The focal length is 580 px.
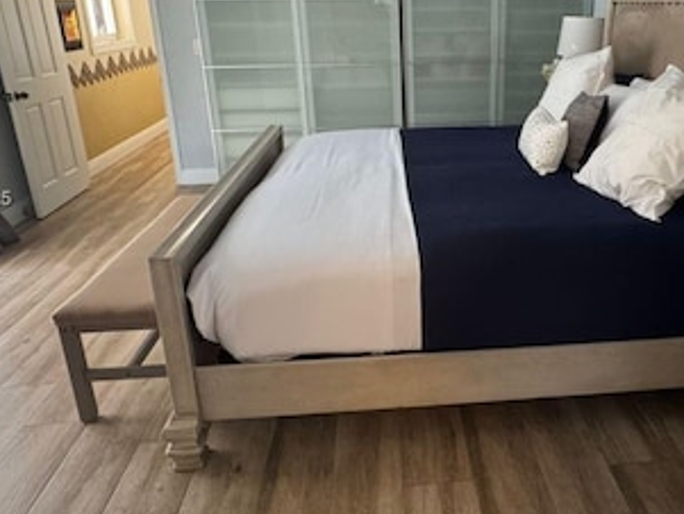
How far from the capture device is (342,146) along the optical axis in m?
2.91

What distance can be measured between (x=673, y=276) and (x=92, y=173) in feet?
16.0

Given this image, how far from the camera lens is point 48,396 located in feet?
8.21

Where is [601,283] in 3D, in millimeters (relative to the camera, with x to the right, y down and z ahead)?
(819, 78, 1715)

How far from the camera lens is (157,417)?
91.0 inches

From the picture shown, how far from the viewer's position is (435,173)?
2376 mm

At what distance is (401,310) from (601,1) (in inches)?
136

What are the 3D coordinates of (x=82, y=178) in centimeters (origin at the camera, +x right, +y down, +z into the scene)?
(-197, -67, 503)

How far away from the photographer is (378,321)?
1.80 meters

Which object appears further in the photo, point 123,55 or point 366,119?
point 123,55

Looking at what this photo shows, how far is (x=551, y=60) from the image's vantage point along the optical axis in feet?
14.1

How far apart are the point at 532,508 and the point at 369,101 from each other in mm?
3539

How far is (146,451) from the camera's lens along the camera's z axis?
2.14 meters

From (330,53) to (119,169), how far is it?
2.34 meters

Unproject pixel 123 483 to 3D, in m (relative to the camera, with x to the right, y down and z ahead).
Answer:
(-0.63, 0.67, 2.01)

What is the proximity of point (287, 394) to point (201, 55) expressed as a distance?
3.47 meters

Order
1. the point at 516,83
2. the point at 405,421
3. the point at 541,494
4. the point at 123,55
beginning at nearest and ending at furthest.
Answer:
the point at 541,494 → the point at 405,421 → the point at 516,83 → the point at 123,55

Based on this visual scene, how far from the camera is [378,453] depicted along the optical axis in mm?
1972

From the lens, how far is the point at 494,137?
294 cm

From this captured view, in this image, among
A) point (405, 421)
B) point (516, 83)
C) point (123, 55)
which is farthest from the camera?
point (123, 55)

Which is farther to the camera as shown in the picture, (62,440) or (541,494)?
(62,440)

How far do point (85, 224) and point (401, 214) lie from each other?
305 centimetres

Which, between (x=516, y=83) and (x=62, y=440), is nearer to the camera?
(x=62, y=440)
